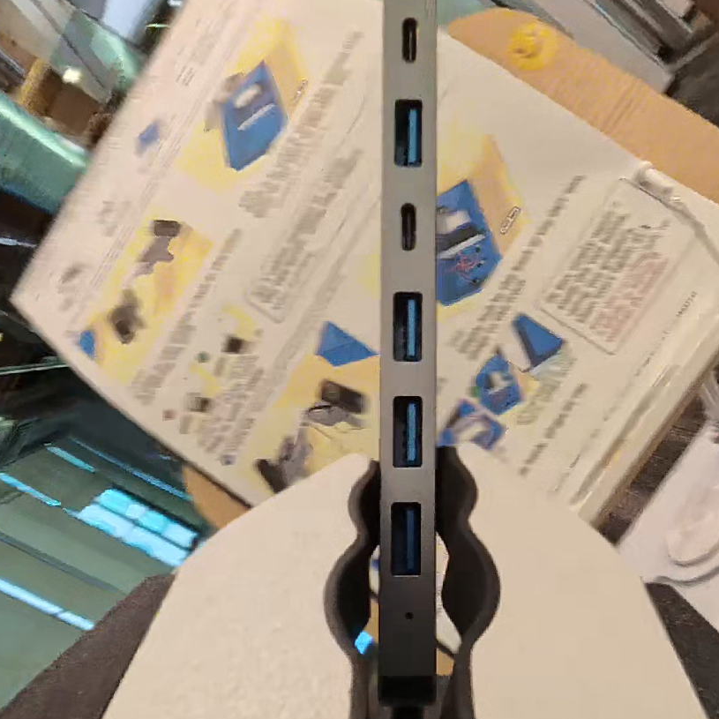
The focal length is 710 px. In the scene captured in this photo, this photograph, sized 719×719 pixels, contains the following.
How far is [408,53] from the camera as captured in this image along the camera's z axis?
13.5cm

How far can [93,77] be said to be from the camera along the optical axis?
3.738 metres

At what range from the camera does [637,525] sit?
55.1 cm

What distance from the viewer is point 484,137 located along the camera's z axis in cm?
42.5

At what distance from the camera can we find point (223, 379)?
0.443m

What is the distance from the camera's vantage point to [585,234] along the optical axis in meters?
0.406
